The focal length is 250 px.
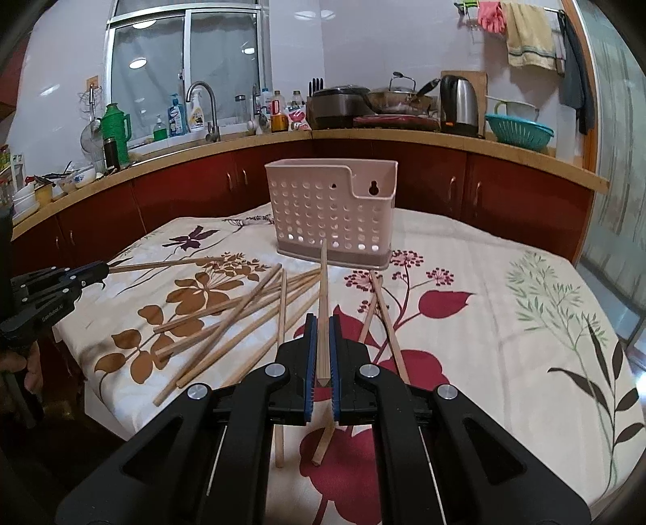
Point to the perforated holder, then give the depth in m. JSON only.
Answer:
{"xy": [330, 206], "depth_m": 0.328}

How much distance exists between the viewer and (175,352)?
9.03 inches

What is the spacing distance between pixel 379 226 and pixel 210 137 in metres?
1.207

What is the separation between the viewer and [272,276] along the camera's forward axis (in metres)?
0.345

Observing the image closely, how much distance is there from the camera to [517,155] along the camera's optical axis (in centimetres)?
43.2

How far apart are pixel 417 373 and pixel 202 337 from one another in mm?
228

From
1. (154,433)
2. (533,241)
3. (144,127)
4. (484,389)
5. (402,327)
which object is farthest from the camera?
(144,127)

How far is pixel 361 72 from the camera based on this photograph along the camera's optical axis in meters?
1.256

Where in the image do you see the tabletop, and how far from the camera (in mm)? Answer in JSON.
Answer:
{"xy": [504, 307], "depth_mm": 255}

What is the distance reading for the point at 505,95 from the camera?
0.700 metres

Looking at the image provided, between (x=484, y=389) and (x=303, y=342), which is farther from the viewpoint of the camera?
(x=484, y=389)

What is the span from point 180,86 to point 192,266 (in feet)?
4.880

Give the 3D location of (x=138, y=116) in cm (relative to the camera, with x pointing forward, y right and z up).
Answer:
(104.4, -116.9, 90.7)

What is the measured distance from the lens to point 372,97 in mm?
912

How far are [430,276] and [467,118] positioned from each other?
0.676 m

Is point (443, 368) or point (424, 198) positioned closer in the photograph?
point (443, 368)

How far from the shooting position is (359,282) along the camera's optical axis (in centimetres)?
32.7

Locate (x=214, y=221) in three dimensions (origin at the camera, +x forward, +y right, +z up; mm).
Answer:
(570, -267, 95)

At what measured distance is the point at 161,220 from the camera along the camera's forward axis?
2.537 feet
